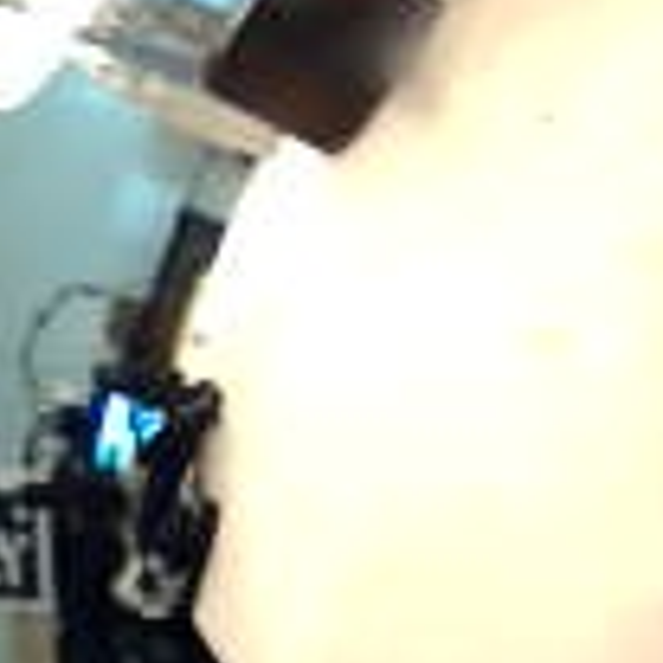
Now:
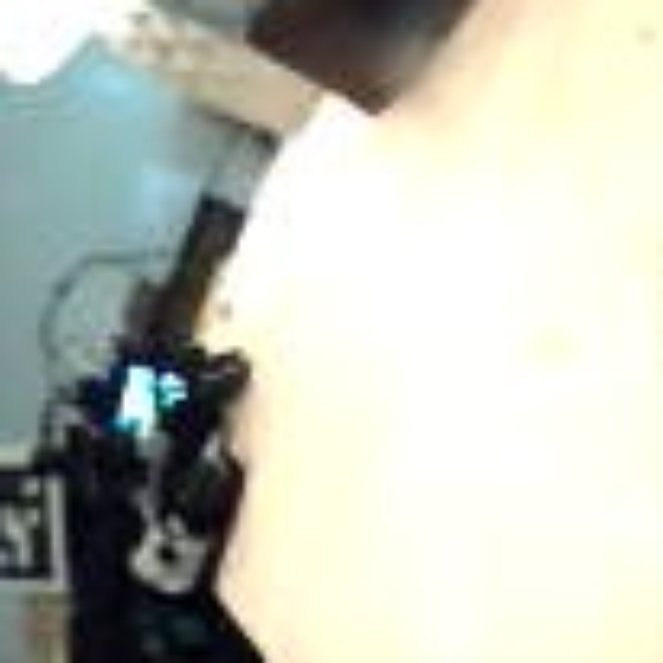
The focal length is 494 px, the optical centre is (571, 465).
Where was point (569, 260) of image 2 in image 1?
[485, 327]
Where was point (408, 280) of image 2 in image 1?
[357, 330]
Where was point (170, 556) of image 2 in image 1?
[150, 585]
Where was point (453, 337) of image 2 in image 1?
[393, 391]
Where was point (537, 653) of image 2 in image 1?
out of view
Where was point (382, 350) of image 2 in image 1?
[336, 397]
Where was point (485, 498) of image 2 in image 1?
[419, 543]
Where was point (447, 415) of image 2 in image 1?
[388, 464]
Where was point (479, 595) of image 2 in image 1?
[416, 630]
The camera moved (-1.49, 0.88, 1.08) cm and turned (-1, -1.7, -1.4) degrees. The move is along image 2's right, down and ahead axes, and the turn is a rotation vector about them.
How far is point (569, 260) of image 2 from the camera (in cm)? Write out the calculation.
Match in image 1: (485, 327)
Lens distortion: too large to triangulate
Depth ≈ 9.8 cm
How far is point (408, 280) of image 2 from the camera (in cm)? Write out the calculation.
Match in image 1: (357, 330)
Lens distortion: too large to triangulate
Depth ≈ 14.7 cm
